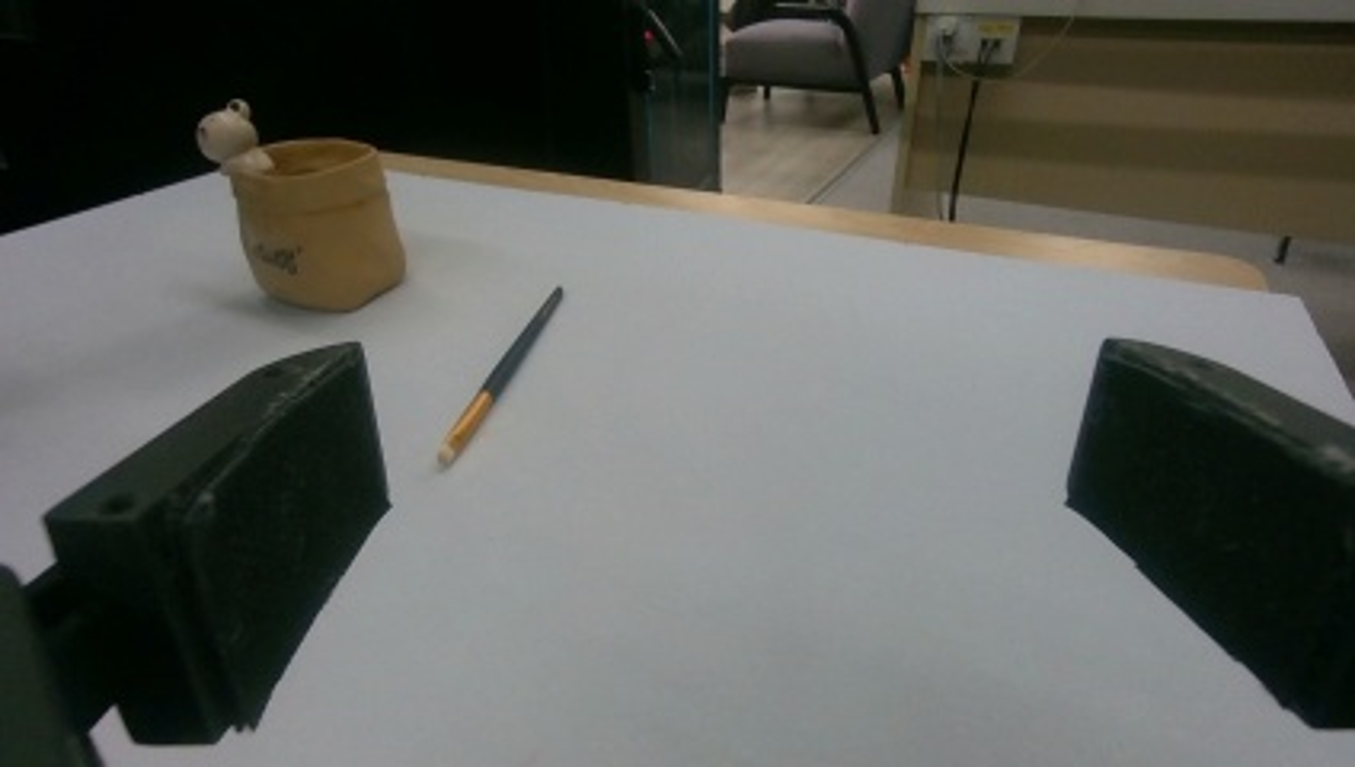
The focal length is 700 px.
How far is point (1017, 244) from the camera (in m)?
0.471
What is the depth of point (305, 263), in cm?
36.6
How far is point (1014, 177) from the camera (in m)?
1.446
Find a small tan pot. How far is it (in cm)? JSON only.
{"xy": [317, 218], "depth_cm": 35.5}
